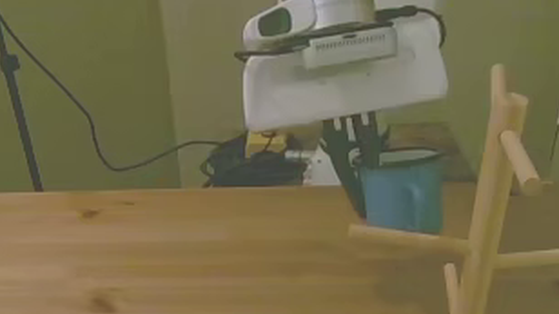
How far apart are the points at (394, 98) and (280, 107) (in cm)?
11.0
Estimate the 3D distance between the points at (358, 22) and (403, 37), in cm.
5.3
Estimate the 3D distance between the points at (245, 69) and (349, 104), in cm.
10.4
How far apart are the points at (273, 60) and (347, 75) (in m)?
0.073
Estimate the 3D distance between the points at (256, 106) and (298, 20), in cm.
8.6
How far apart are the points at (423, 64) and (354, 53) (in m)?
0.067
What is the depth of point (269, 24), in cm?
65.9
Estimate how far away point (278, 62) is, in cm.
67.5
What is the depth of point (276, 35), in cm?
66.0
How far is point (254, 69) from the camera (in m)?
0.671
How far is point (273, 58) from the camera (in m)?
0.670
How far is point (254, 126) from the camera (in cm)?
68.1
